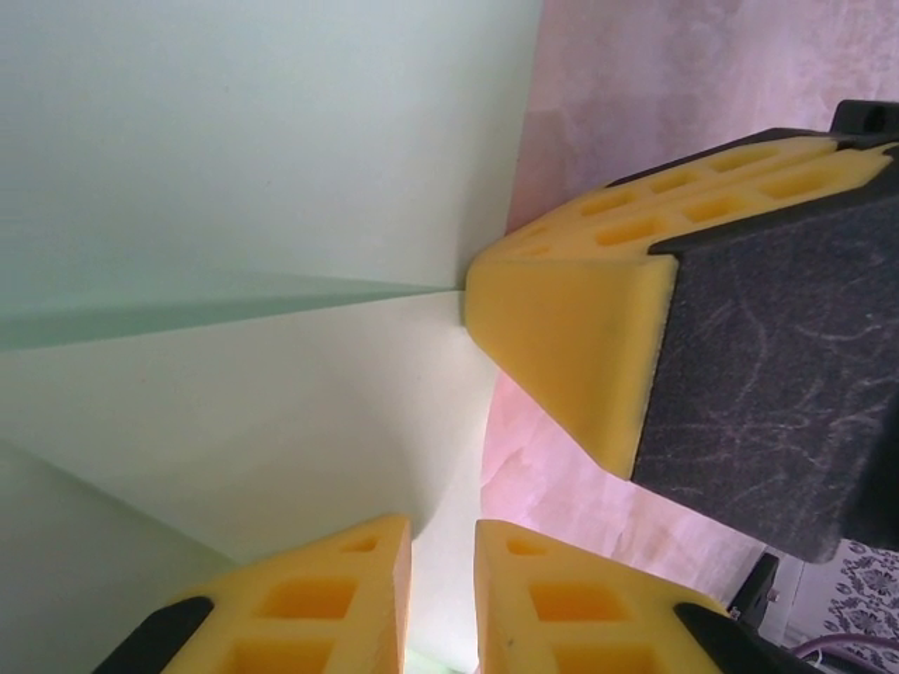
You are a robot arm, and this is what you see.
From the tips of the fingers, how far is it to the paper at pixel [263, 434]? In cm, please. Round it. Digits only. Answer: 4
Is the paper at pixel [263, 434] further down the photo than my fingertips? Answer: no
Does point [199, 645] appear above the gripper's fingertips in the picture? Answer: no
